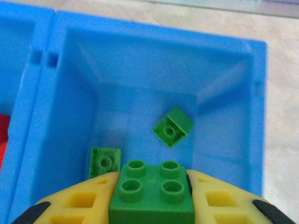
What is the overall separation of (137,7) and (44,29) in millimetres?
172

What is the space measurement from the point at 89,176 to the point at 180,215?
0.513 ft

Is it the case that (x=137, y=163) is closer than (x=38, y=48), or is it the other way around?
(x=137, y=163)

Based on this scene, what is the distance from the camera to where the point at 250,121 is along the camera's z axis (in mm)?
128

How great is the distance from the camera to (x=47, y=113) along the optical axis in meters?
0.115

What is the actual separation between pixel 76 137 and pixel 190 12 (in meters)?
0.227

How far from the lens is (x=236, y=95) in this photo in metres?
0.149

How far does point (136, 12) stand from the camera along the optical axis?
254 millimetres

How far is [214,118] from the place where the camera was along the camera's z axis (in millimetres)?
185

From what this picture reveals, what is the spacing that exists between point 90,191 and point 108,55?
0.374 ft

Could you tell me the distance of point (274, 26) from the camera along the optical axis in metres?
0.265

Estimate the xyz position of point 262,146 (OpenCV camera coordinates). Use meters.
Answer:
(0.077, 0.023, 0.122)

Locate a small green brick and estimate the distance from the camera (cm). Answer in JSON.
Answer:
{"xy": [171, 127], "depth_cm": 20.4}

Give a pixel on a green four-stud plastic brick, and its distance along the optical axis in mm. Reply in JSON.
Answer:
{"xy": [152, 191], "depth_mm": 70}

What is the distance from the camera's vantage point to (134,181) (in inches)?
2.85

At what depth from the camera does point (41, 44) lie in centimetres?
12.0

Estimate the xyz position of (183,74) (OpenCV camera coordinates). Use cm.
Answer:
(3.4, -3.6, 17.2)

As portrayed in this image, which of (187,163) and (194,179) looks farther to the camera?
(187,163)

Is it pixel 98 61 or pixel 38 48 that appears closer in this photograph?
pixel 38 48
